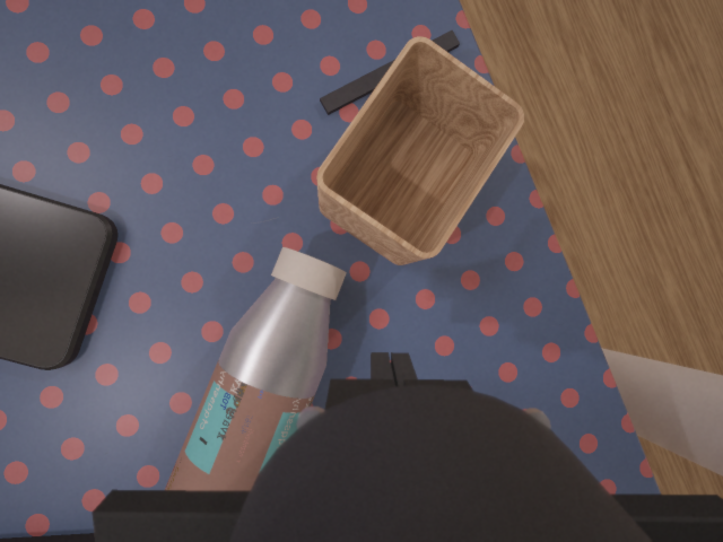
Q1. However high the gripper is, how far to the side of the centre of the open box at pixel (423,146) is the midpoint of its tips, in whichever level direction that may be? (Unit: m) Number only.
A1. 0.085

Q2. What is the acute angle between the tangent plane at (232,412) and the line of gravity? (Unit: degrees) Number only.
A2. 73

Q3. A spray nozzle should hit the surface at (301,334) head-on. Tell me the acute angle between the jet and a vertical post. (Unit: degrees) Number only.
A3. 28

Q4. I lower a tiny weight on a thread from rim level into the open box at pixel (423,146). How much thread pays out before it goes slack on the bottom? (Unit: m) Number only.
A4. 0.048

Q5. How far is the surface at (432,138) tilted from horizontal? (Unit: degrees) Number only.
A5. 0

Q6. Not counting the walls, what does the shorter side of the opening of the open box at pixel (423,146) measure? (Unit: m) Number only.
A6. 0.051

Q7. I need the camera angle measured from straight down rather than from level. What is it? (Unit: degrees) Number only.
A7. 6

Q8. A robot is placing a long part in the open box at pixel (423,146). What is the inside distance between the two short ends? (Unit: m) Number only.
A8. 0.069

